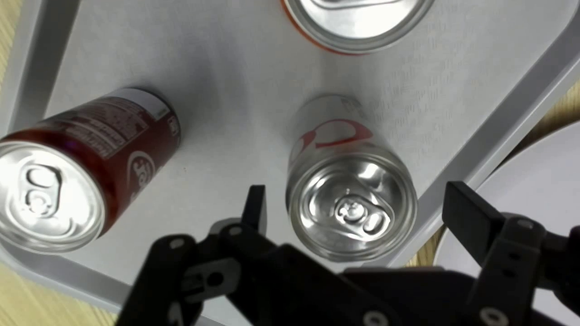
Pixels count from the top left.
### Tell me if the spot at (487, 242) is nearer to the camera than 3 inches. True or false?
false

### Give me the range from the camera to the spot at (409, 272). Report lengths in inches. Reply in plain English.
Around 3.7 inches.

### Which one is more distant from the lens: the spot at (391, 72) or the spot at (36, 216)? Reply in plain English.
The farther one is the spot at (391, 72).

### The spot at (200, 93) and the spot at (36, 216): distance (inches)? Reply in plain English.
Approximately 4.6 inches.

